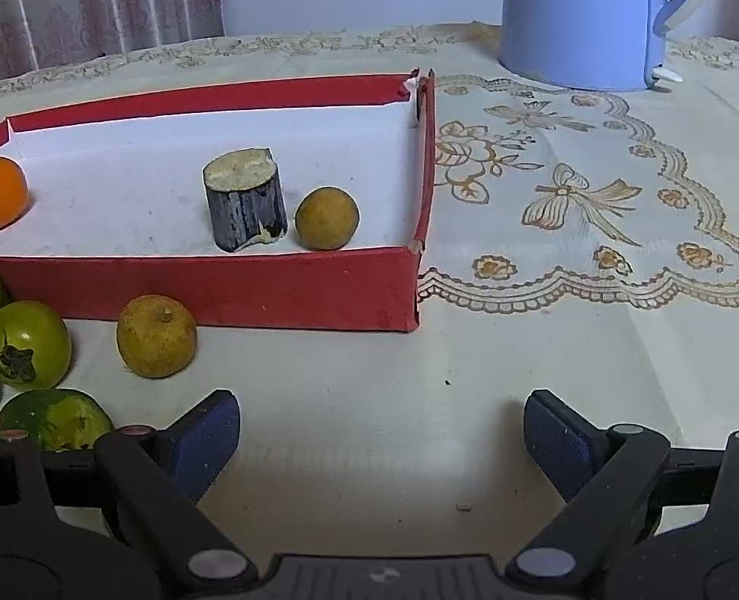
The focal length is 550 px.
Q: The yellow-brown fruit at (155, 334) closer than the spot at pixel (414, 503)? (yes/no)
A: No.
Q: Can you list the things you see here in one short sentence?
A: I see a shallow box, several round fruits, a dark cut stalk piece, a blue container, a patterned tablecloth, a curtain and a black gripper.
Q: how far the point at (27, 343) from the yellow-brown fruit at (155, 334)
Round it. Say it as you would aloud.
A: Five centimetres.
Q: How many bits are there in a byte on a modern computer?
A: Eight bits
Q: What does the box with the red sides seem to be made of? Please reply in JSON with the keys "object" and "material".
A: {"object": "box", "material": "cardboard"}
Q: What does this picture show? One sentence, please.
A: A black two-fingered gripper faces a table covered with an embroidered-looking cloth, where fruits lie in and around a red-edged white box.
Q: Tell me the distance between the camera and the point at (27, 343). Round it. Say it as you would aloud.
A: Seventeen centimetres.
